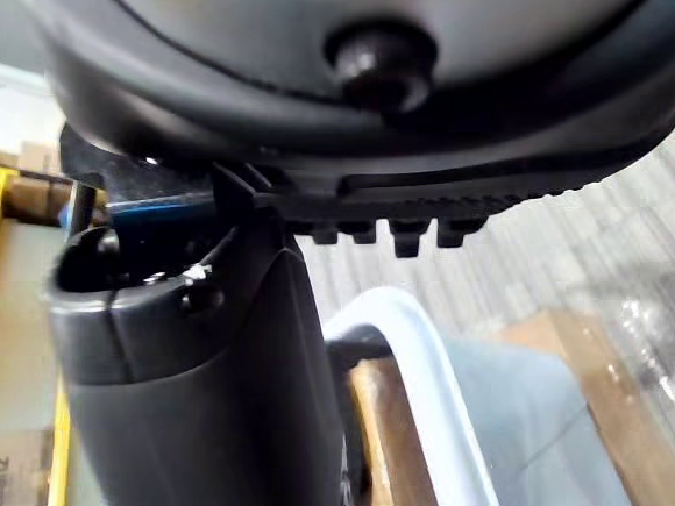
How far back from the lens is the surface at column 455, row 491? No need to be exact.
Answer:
19 cm
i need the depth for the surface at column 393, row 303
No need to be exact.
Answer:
23 cm
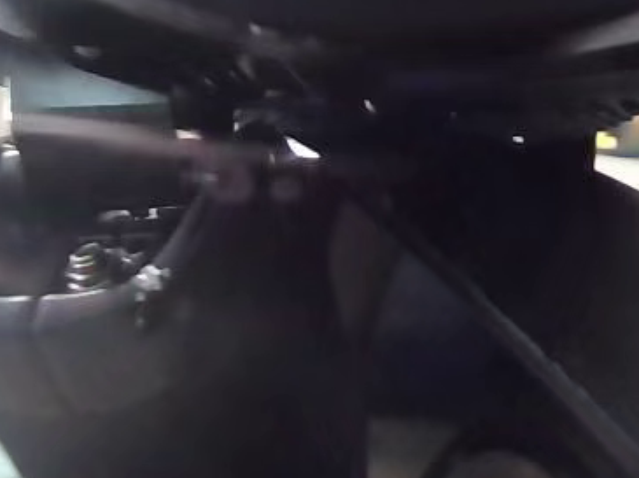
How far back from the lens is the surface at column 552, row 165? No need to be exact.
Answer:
7 cm
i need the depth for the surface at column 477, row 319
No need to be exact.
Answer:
7 cm
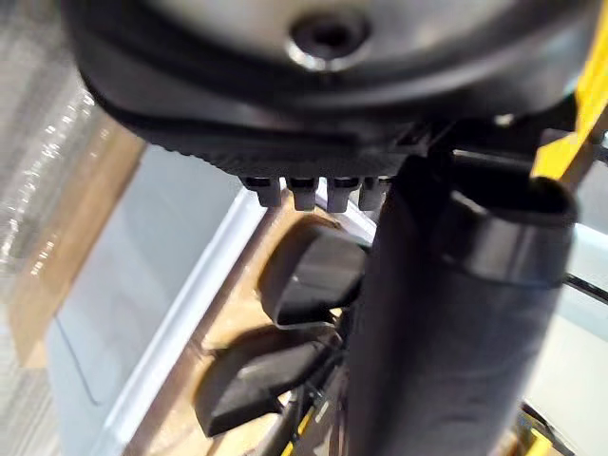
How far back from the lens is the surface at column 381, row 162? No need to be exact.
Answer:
7 cm
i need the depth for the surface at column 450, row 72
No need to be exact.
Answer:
4 cm
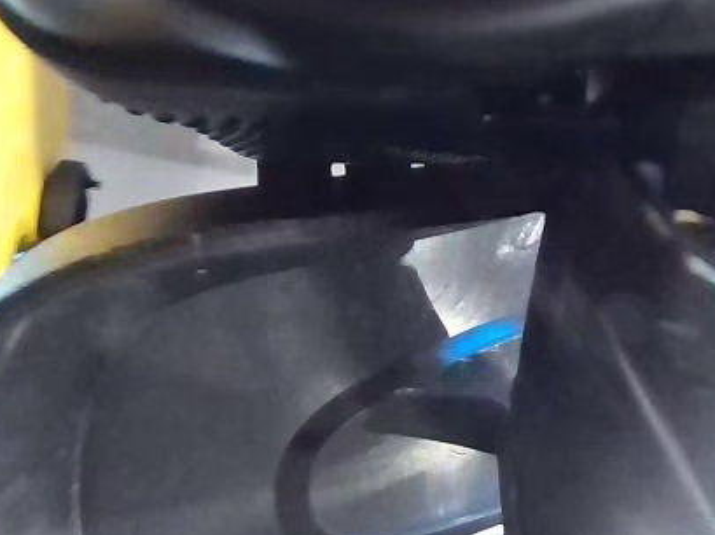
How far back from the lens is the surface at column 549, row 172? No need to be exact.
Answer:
6 cm
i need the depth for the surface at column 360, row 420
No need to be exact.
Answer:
13 cm
